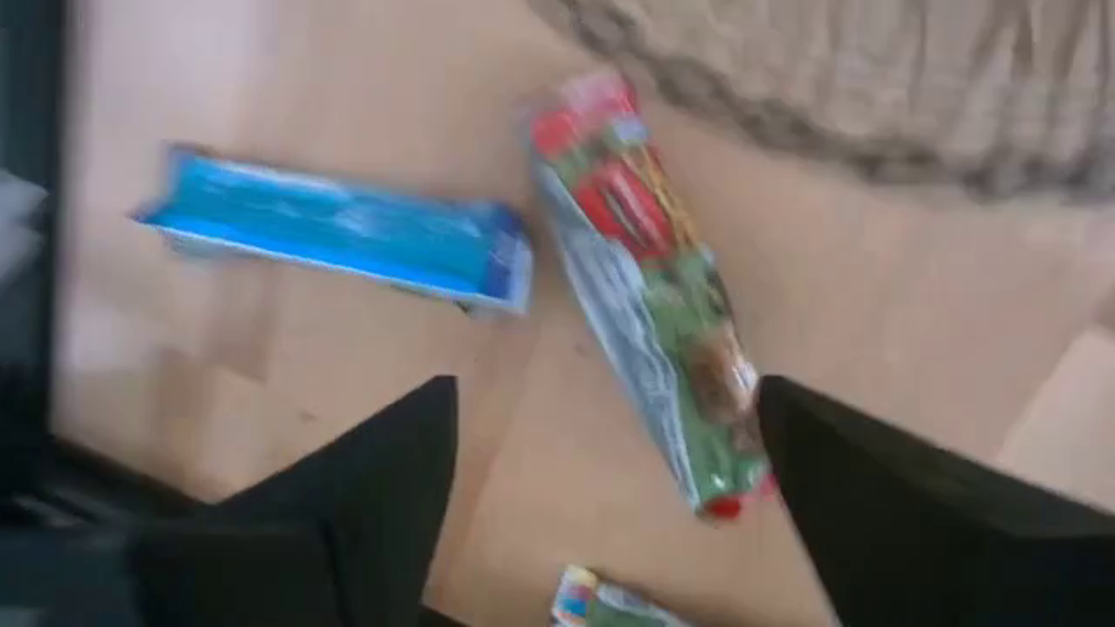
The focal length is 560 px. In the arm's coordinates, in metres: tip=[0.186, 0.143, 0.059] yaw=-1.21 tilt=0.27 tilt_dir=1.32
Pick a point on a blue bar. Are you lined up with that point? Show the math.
Blue bar: pixel (331, 227)
Spot straight below the gripper: (635, 338)
Offset right in the image: about -0.089 m
Offset up in the image: about 0.030 m
Image right, in the arm's axes = (cos(yaw), sin(yaw)) = (cos(-1.21), sin(-1.21)) = (0.353, -0.936)
Image up, in the arm's axes = (-sin(yaw), cos(yaw)) = (0.936, 0.353)
Move = offset right * image right + offset up * image up = -0.089 * (0.353, -0.936) + 0.030 * (0.936, 0.353) = (-0.003, 0.094) m
Goal = tip + move = (0.186, 0.143) + (-0.003, 0.094) = (0.183, 0.237) m
Length of the move = sqrt((-0.003)^2 + 0.094^2) = 0.094 m
Lined up (within 0.02 m)? 0.094 >= 0.02, so no
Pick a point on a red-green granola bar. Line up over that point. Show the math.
Red-green granola bar: pixel (654, 298)
Spot straight below the gripper: (635, 338)
Offset right in the image: about 0.004 m
Offset up in the image: about 0.011 m
Image right, in the arm's axes = (cos(yaw), sin(yaw)) = (cos(-1.21), sin(-1.21)) = (0.353, -0.936)
Image up, in the arm's axes = (-sin(yaw), cos(yaw)) = (0.936, 0.353)
Move = offset right * image right + offset up * image up = 0.004 * (0.353, -0.936) + 0.011 * (0.936, 0.353) = (0.012, 0.000) m
Goal = tip + move = (0.186, 0.143) + (0.012, 0.000) = (0.198, 0.143) m
Length of the move = sqrt(0.012^2 + 0.000^2) = 0.012 m
Lined up before moving (within 0.02 m)? 0.012 < 0.02, so yes
